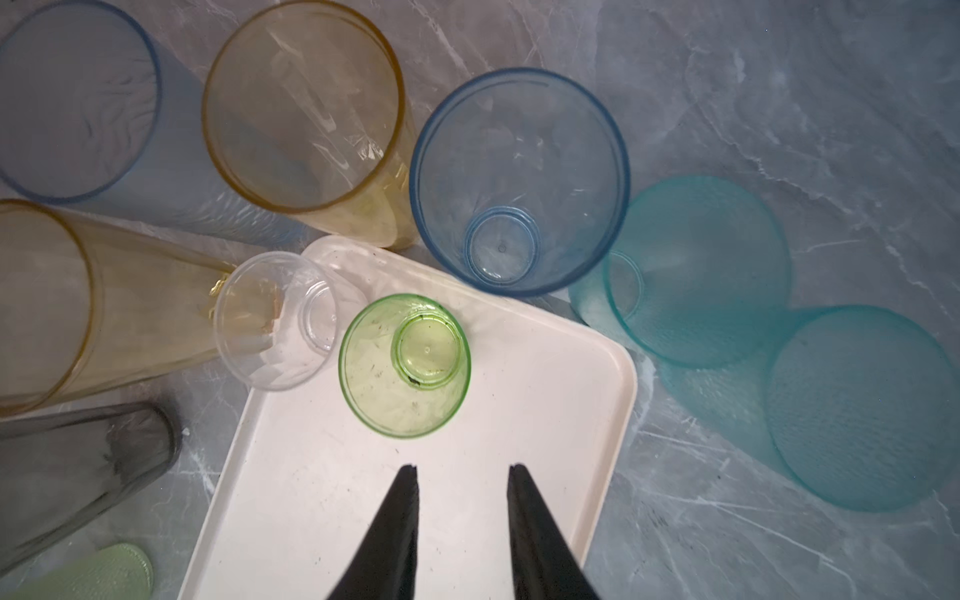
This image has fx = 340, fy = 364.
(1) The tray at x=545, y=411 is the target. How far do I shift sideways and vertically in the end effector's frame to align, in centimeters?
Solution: 6 cm right, then 10 cm down
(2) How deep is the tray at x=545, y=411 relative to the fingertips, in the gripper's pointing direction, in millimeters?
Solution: around 126 mm
